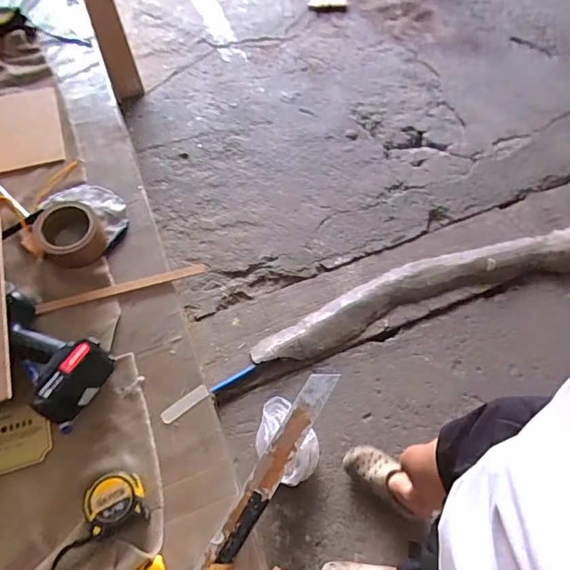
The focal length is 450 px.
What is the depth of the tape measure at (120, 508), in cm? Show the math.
Endpoints: (83, 511), (145, 492)
Real span ≈ 8.0 cm
Span in the image = √((145 − 83)² + (511 − 492)²) = 65 px
Depth = focal length × real span / span in the image = 450 × 8.0 / 65 = 55.4 cm
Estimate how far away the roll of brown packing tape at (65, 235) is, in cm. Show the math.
Endpoints: (34, 235), (105, 235)
Real span ≈ 11.4 cm
Span in the image = 105 − 34 = 71 px
Depth = focal length × real span / span in the image = 450 × 11.4 / 71 = 72.3 cm
